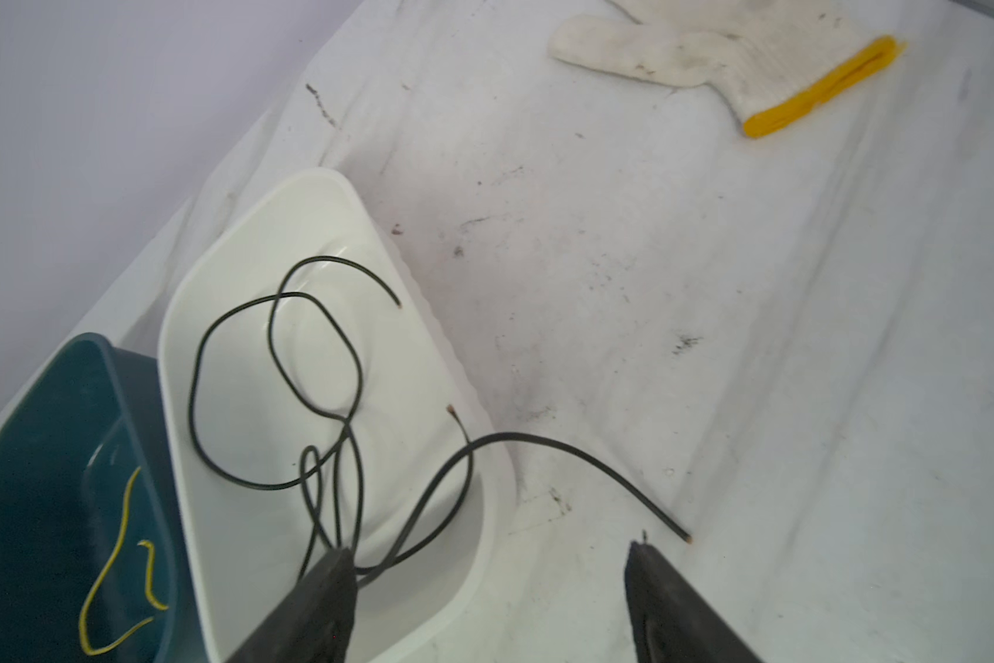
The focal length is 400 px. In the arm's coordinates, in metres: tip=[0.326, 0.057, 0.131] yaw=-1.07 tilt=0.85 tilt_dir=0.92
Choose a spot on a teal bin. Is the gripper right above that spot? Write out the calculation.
Teal bin: at (64, 500)
Spot straight below the gripper: (580, 512)
Offset right in the image: about -0.414 m
Offset up in the image: about -0.002 m
Image right, in the arm's axes = (cos(yaw), sin(yaw)) = (cos(-1.07), sin(-1.07)) = (0.480, -0.877)
Image up, in the arm's axes = (-sin(yaw), cos(yaw)) = (0.877, 0.480)
Move = offset right * image right + offset up * image up = -0.414 * (0.480, -0.877) + (-0.002) * (0.877, 0.480) = (-0.200, 0.362) m
New position = tip + move = (0.326, 0.057) + (-0.200, 0.362) = (0.126, 0.419) m
Distance to move = sqrt((-0.200)^2 + 0.362^2) = 0.414 m
Lined up (within 0.02 m)? 0.414 >= 0.02, so no
